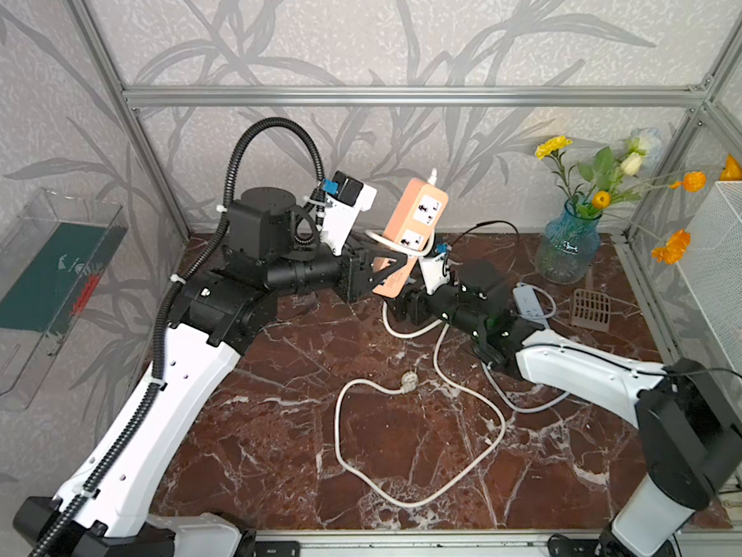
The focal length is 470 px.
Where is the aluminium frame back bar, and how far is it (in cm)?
(329, 97), 137.5 cm
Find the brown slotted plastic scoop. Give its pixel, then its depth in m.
(592, 308), 1.051 m
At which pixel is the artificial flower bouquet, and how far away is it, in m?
(593, 188), 1.025 m
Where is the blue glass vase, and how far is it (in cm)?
(567, 249), 104.8 cm
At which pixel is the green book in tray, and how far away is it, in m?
(49, 294), 0.681 m
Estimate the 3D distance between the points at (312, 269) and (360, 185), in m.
0.113
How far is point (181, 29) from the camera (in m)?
0.879
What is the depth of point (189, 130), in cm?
103.8
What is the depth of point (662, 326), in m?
1.083
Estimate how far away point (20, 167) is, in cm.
72.6
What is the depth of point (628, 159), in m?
0.964
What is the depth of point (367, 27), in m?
0.878
